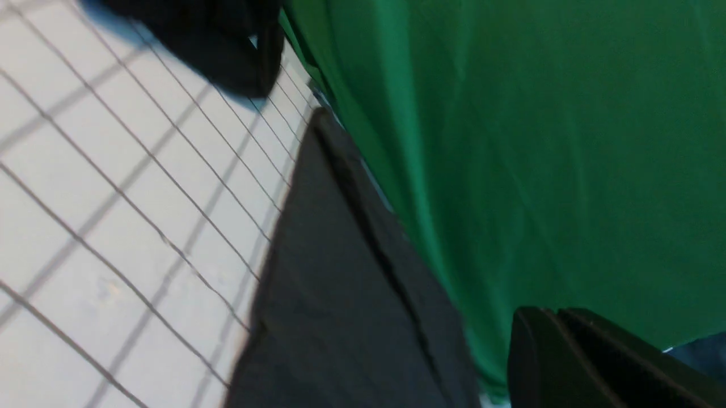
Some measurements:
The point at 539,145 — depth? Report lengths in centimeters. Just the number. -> 66.8
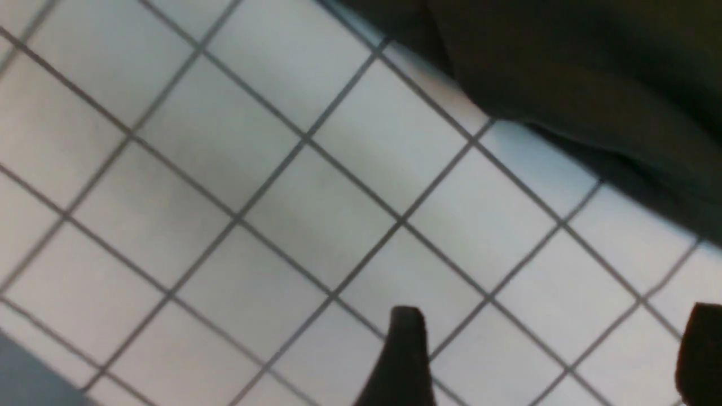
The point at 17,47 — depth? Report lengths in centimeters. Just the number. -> 18.9
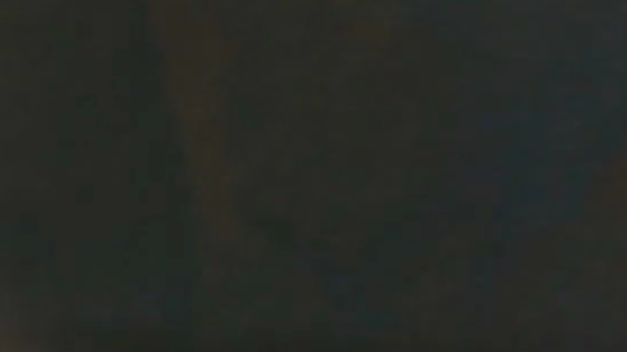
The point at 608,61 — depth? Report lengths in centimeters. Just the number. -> 24.1
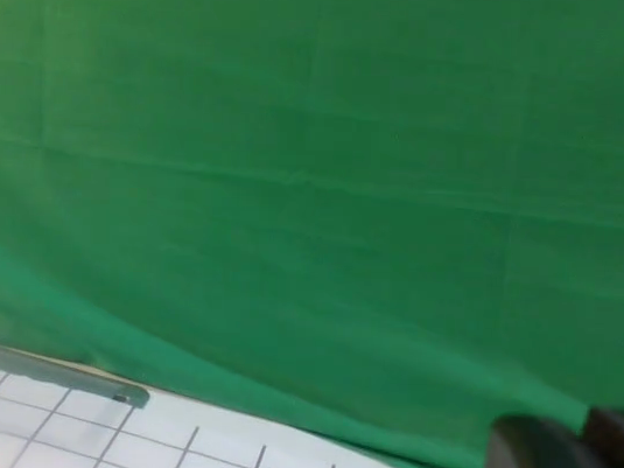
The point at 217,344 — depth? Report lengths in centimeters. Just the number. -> 76.1
